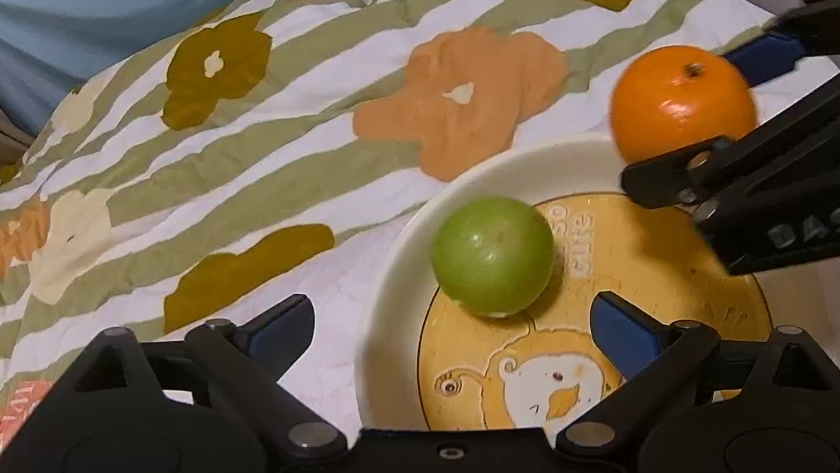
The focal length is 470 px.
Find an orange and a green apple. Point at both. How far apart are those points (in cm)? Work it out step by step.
Orange: pixel (675, 97), depth ≈ 15.1 cm
Green apple: pixel (493, 251), depth ≈ 18.9 cm
Offset in the image plane ≈ 8.5 cm
Depth offset = 18.9 - 15.1 = 3.8 cm
Straight-line distance = sqrt(offset in the image plane^2 + depth offset^2) = sqrt(8.5^2 + 3.8^2) = 9.3 cm
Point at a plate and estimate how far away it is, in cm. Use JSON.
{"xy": [433, 365], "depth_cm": 20.6}
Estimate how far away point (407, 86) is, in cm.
63.8
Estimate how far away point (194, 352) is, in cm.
8.4
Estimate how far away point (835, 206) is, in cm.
6.9
